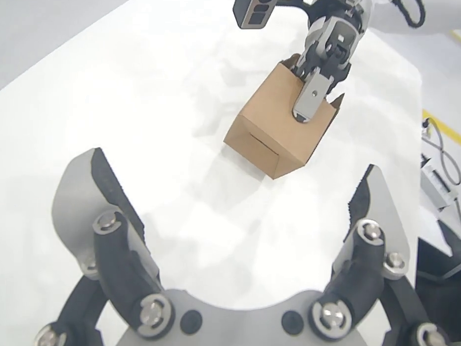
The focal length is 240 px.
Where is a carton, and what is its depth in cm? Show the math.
Location: (269, 126)
Opposite edges: (254, 93), (318, 142)
Size in pixels = sqrt((318 - 254)^2 + (142 - 93)^2) = 81 px
Actual size: about 8.3 cm
Distance from the camera = focal length * actual size / size in pixels = 240 * 8.3 / 81 = 24.6 cm
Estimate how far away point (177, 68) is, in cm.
34.1
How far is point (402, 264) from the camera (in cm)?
7.7
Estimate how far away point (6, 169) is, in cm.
22.1
